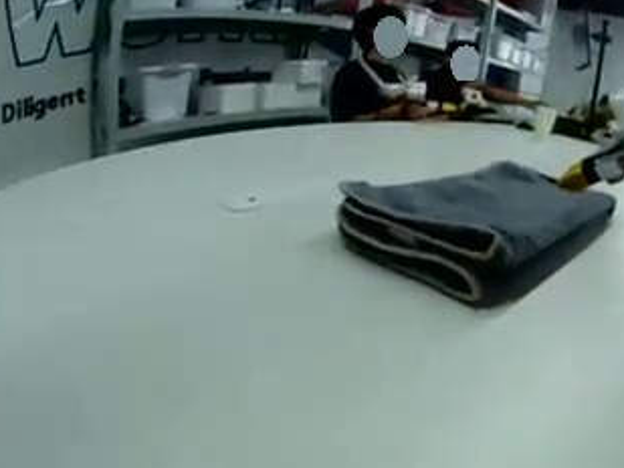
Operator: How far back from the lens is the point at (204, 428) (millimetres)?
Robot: 168 millimetres
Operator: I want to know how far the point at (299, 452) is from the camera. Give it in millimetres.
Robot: 154 millimetres
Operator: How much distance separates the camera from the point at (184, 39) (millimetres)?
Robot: 2457 millimetres
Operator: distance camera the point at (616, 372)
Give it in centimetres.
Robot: 18.2 centimetres
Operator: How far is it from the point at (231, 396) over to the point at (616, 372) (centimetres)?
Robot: 20.6 centimetres
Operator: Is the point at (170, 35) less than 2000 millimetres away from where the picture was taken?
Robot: nope
